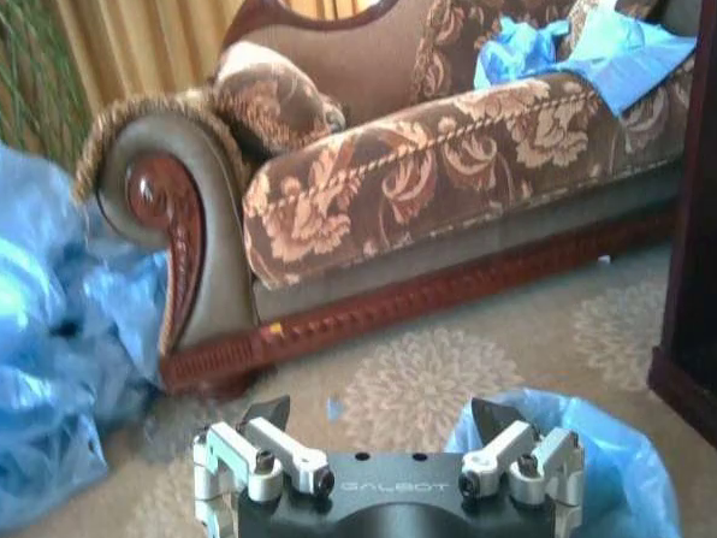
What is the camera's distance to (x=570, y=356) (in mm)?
968

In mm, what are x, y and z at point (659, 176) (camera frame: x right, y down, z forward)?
(860, -198, 1103)

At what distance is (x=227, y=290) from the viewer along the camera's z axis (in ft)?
3.248

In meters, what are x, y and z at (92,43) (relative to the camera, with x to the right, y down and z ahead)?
(-1.256, -0.795, 1.862)

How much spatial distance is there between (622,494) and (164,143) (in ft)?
3.132

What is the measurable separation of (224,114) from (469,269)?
71.2cm

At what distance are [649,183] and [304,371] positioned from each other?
1.069 m

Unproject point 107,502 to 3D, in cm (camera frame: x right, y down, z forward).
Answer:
(-57.9, 40.4, 89.5)

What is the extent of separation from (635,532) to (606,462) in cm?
6.1

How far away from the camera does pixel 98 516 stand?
86.6 cm

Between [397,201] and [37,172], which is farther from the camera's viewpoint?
[37,172]

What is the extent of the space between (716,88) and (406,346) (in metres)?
0.779

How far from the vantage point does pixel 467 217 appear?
956 millimetres

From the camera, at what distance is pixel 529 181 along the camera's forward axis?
95.5 centimetres

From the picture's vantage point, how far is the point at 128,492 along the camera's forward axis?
2.971ft

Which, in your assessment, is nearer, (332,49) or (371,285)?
(371,285)

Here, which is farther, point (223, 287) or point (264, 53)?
point (264, 53)

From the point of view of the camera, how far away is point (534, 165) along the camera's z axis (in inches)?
37.43

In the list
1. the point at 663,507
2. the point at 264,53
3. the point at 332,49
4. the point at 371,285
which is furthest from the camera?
the point at 332,49

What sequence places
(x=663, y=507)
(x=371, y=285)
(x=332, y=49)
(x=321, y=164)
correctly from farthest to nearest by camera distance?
1. (x=332, y=49)
2. (x=371, y=285)
3. (x=321, y=164)
4. (x=663, y=507)

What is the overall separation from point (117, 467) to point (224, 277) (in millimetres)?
452

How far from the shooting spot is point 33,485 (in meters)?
0.916

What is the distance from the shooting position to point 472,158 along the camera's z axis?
0.933 m
